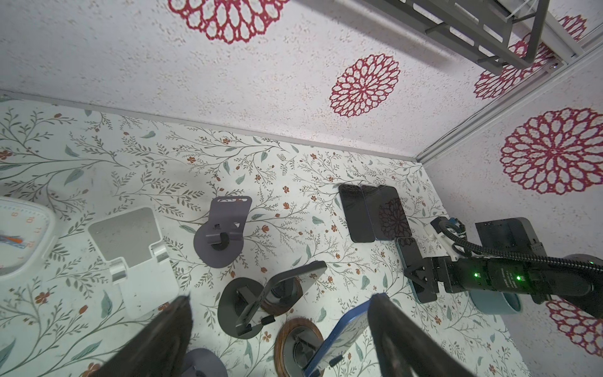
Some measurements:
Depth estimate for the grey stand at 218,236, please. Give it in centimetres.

32.5 centimetres.

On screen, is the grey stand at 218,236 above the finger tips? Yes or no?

Yes.

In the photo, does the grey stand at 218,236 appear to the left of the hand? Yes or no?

Yes.

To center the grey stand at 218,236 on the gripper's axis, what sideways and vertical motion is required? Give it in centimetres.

10.5 centimetres left, then 12.3 centimetres down.

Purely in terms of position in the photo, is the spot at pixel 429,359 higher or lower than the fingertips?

Lower.

